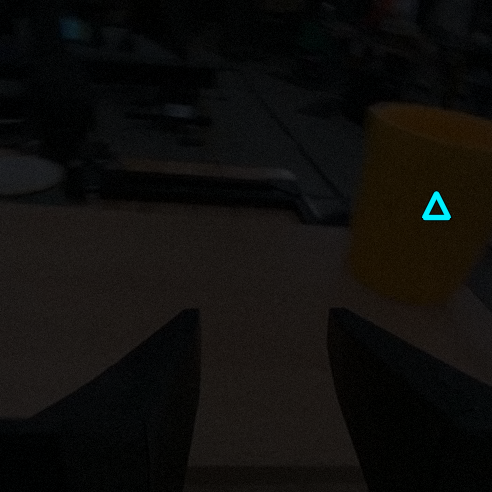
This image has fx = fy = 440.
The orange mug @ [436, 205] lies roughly 6.3in from the fingertips.
